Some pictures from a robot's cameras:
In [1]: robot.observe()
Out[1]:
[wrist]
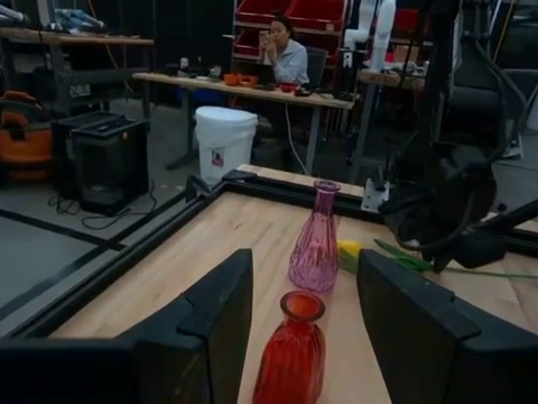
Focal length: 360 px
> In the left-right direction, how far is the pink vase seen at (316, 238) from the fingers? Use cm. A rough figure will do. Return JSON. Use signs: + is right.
{"right_cm": 4}
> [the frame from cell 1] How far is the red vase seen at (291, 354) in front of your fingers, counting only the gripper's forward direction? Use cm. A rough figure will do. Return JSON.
{"result_cm": 15}
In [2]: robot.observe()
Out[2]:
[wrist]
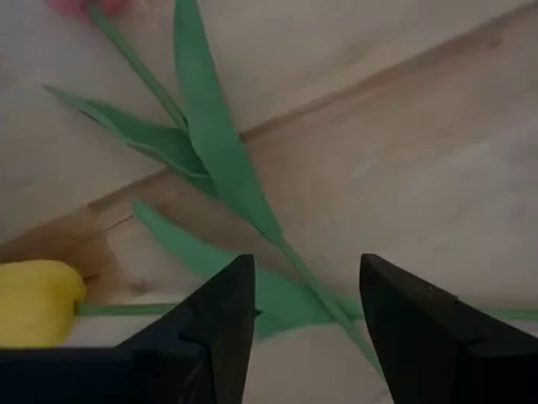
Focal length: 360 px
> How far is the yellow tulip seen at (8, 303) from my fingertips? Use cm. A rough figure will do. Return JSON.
{"result_cm": 13}
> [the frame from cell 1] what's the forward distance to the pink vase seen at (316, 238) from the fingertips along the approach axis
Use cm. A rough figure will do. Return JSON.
{"result_cm": 34}
